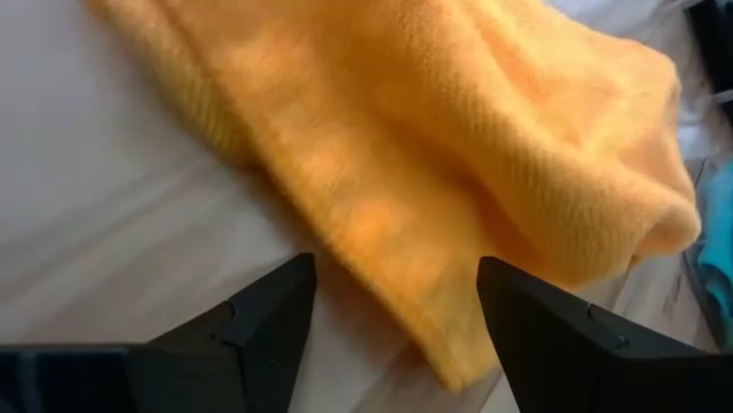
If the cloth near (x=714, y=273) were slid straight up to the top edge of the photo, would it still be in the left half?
no

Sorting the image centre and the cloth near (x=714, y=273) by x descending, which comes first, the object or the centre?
the object

